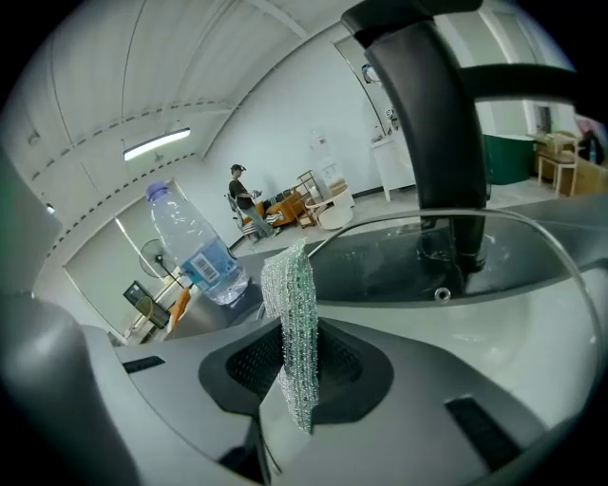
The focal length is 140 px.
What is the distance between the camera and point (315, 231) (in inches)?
80.57

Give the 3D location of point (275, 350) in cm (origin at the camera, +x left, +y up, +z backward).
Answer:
(1.6, -6.9, -8.3)

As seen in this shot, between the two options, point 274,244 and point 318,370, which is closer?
point 318,370

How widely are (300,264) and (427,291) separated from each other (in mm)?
92

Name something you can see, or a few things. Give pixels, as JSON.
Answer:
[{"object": "tall black handle", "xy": [443, 122]}, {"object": "lid", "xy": [532, 251]}]

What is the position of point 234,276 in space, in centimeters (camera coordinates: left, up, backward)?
(9.2, -4.1, -18.8)

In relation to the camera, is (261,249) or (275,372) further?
(261,249)

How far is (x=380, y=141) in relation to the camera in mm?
1311

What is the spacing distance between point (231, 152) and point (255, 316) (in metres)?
3.696

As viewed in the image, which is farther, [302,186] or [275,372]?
[302,186]

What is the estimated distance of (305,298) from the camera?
0.295 ft

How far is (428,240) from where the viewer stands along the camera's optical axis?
0.290 feet

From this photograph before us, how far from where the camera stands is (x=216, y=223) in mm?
3387

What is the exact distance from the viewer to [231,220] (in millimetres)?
3668

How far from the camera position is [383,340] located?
62mm

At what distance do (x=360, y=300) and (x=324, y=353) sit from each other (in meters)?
0.049

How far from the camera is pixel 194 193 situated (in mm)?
2963

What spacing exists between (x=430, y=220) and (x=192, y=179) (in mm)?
4314
